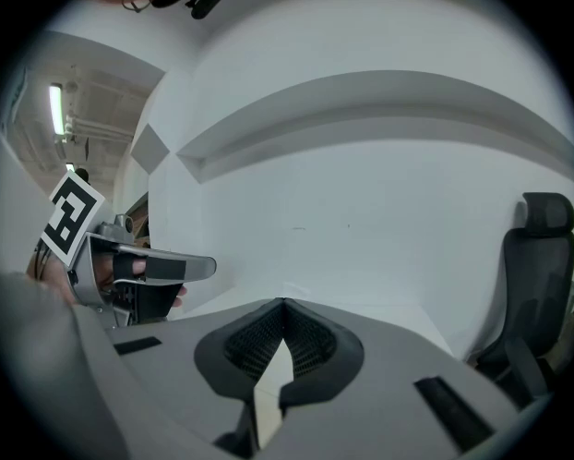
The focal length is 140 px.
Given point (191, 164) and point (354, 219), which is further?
point (191, 164)

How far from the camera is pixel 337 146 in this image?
431mm

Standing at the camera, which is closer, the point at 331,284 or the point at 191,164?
the point at 331,284

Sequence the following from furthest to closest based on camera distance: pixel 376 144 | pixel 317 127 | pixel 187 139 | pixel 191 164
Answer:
pixel 191 164
pixel 187 139
pixel 317 127
pixel 376 144

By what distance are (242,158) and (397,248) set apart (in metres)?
0.72

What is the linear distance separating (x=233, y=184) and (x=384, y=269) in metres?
0.70

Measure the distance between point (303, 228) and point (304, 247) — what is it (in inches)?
2.66

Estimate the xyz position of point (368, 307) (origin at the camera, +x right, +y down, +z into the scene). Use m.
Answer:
(0.283, 0.269, 0.409)

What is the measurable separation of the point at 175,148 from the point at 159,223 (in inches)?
16.32

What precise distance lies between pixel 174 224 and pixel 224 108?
574 millimetres

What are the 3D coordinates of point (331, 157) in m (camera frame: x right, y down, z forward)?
(0.156, -0.253, 0.442)

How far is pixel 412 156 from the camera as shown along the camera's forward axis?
1.103ft

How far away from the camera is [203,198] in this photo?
0.71 m

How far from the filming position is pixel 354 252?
436 millimetres

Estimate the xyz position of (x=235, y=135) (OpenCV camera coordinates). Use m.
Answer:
(-0.235, -0.431, 0.545)

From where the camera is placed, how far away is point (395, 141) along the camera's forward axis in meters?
0.35

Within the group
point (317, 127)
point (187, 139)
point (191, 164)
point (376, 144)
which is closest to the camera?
point (376, 144)

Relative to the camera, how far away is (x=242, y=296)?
56.7 centimetres

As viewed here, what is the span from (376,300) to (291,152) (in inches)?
24.65

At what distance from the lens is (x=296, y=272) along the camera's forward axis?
52.0 cm

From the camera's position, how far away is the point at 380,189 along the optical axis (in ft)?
1.28

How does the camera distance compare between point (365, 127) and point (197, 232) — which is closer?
point (365, 127)

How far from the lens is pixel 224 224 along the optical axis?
651mm
